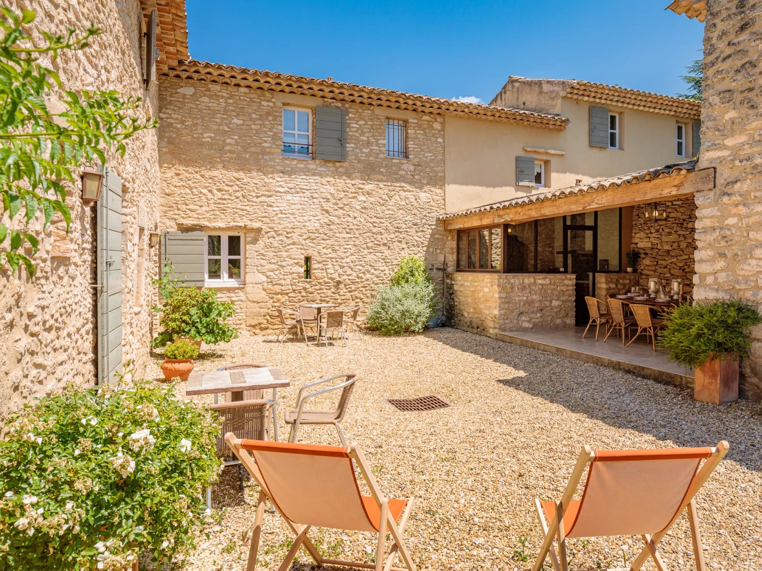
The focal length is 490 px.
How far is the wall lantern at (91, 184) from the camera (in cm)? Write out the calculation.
Opposite edges: (94, 169), (87, 205)
Real span ≈ 25.3 cm
Apparent span = √((94 - 87)² + (205 - 169)²) = 37 px
Depth = focal length · real span / apparent span = 490 · 25.3 / 37 = 335.1 cm
